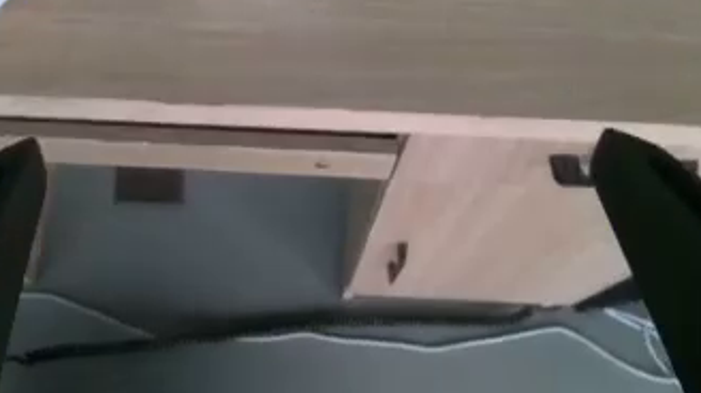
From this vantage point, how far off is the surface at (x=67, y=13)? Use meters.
about 0.433 meters
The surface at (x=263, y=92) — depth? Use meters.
about 0.430 meters
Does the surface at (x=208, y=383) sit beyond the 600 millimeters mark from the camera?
yes
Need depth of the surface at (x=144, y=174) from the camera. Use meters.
about 1.142 meters
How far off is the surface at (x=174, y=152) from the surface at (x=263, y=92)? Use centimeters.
about 13.1 centimeters
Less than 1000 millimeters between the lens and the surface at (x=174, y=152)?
yes
